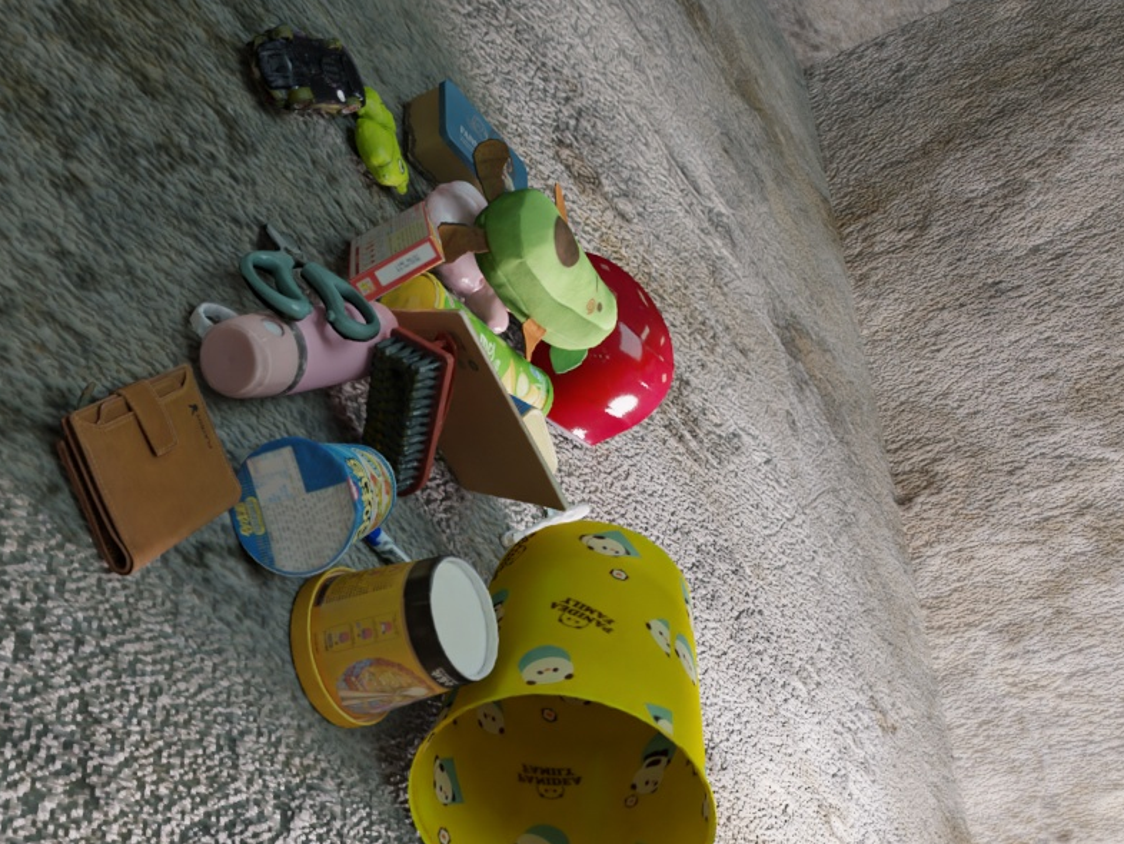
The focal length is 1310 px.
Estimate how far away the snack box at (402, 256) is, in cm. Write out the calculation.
Edge pixels: (348, 279), (437, 230)
True size parallel to the image plane ≈ 8.6 cm
Apparent size = √((437 - 348)² + (279 - 230)²) = 102 px
Depth = focal length × true size / apparent size = 1310 × 8.6 / 102 = 110.5 cm
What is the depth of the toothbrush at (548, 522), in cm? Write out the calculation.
Edge pixels: (500, 541), (590, 506)
True size parallel to the image plane ≈ 9.8 cm
Apparent size = √((590 - 500)² + (541 - 506)²) = 97 px
Depth = focal length × true size / apparent size = 1310 × 9.8 / 97 = 132.4 cm
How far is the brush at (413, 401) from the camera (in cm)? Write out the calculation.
Edge pixels: (425, 340), (398, 495)
True size parallel to the image plane ≈ 12.8 cm
Apparent size = √((425 - 398)² + (495 - 340)²) = 157 px
Depth = focal length × true size / apparent size = 1310 × 12.8 / 157 = 106.8 cm
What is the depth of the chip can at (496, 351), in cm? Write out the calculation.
Edge pixels: (401, 284), (553, 401)
True size parallel to the image plane ≈ 18.2 cm
Apparent size = √((553 - 401)² + (401 - 284)²) = 192 px
Depth = focal length × true size / apparent size = 1310 × 18.2 / 192 = 124.2 cm
